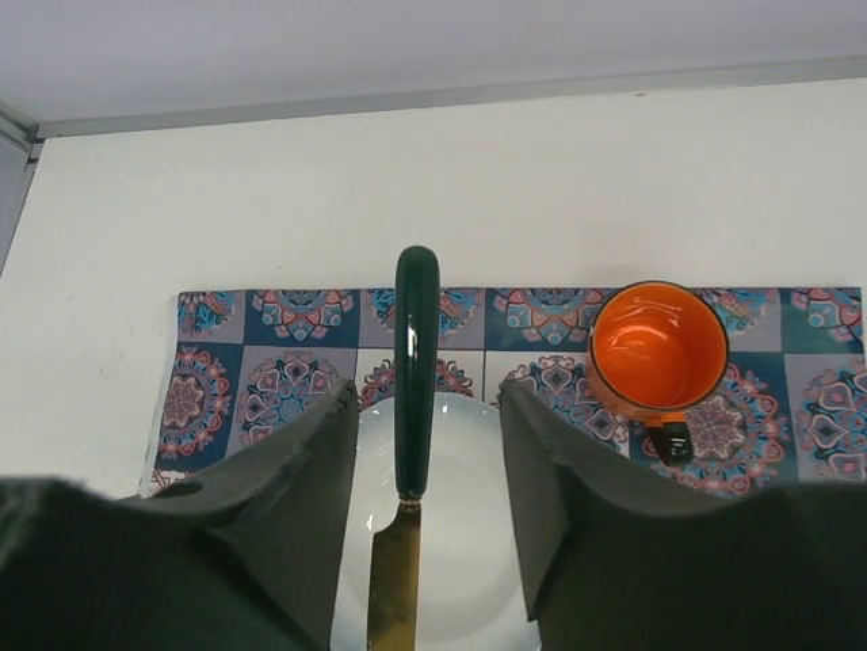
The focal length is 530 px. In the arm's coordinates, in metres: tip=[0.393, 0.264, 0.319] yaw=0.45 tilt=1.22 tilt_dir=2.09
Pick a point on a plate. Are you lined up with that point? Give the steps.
Plate: at (470, 597)
Going straight down, the gripper lands at: (431, 392)
Error right in the image ≈ -0.032 m (measured in the arm's xy plane; from this camera angle, the point appears right of the landing spot)
Error up in the image ≈ -0.094 m
Image right, in the arm's axes = (cos(yaw), sin(yaw)) = (cos(0.45), sin(0.45)) = (0.900, 0.435)
Image up, in the arm's axes = (-sin(yaw), cos(yaw)) = (-0.435, 0.900)
Move = error right × image right + error up × image up = -0.032 × (0.900, 0.435) + (-0.094) × (-0.435, 0.900) = (0.012, -0.099) m
New position = tip + move = (0.393, 0.264) + (0.012, -0.099) = (0.405, 0.165) m
Distance to move = √(0.012² + (-0.099)²) = 0.100 m
Lined up (within 0.02 m)? 0.100 ≥ 0.02, so no
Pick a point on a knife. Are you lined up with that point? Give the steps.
Knife: at (393, 600)
Going straight down, the gripper lands at: (431, 392)
Error right in the image ≈ -0.020 m
Error up in the image ≈ -0.059 m
Image right, in the arm's axes = (cos(yaw), sin(yaw)) = (cos(0.45), sin(0.45)) = (0.900, 0.435)
Image up, in the arm's axes = (-sin(yaw), cos(yaw)) = (-0.435, 0.900)
Move = error right × image right + error up × image up = -0.020 × (0.900, 0.435) + (-0.059) × (-0.435, 0.900) = (0.008, -0.062) m
New position = tip + move = (0.393, 0.264) + (0.008, -0.062) = (0.401, 0.202) m
Distance to move = √(0.008² + (-0.062)²) = 0.063 m
Lined up (within 0.02 m)? 0.063 ≥ 0.02, so no
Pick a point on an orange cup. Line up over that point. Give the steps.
Orange cup: at (657, 339)
Going straight down, the gripper lands at: (431, 392)
Error right in the image ≈ 0.124 m
Error up in the image ≈ 0.097 m
Image right, in the arm's axes = (cos(yaw), sin(yaw)) = (cos(0.45), sin(0.45)) = (0.900, 0.435)
Image up, in the arm's axes = (-sin(yaw), cos(yaw)) = (-0.435, 0.900)
Move = error right × image right + error up × image up = 0.124 × (0.900, 0.435) + 0.097 × (-0.435, 0.900) = (0.069, 0.141) m
New position = tip + move = (0.393, 0.264) + (0.069, 0.141) = (0.462, 0.405) m
Distance to move = √(0.069² + 0.141²) = 0.157 m
Lined up before the move (within 0.02 m)? 0.157 ≥ 0.02, so no
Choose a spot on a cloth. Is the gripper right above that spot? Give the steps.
Cloth: at (260, 353)
Going straight down, the gripper lands at: (431, 392)
Error right in the image ≈ -0.228 m
Error up in the image ≈ 0.109 m
Image right, in the arm's axes = (cos(yaw), sin(yaw)) = (cos(0.45), sin(0.45)) = (0.900, 0.435)
Image up, in the arm's axes = (-sin(yaw), cos(yaw)) = (-0.435, 0.900)
Move = error right × image right + error up × image up = -0.228 × (0.900, 0.435) + 0.109 × (-0.435, 0.900) = (-0.253, -0.001) m
New position = tip + move = (0.393, 0.264) + (-0.253, -0.001) = (0.140, 0.263) m
Distance to move = √((-0.253)² + (-0.001)²) = 0.253 m
Lined up (within 0.02 m)? 0.253 ≥ 0.02, so no
